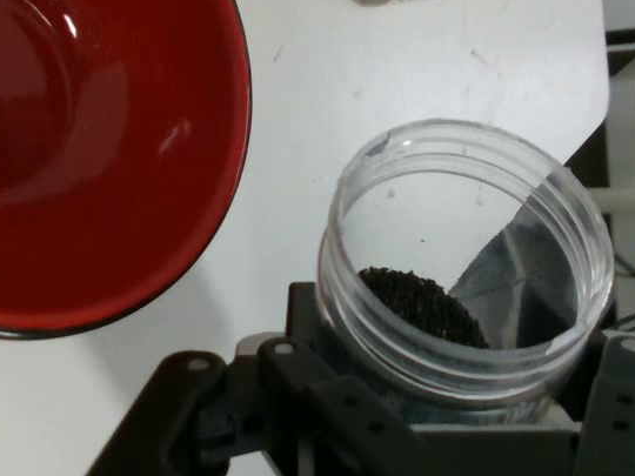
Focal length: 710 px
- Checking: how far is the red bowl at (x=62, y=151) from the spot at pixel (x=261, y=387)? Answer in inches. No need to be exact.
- 7 in.
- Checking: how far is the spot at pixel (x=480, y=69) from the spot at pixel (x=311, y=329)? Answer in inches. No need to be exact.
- 16 in.
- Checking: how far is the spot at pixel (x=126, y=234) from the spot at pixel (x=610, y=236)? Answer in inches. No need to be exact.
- 44 in.
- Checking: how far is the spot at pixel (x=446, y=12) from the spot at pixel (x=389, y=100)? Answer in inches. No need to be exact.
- 4 in.
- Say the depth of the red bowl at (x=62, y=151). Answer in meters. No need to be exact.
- 0.28 m.
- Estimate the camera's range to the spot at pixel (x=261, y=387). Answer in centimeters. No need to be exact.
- 14 cm.
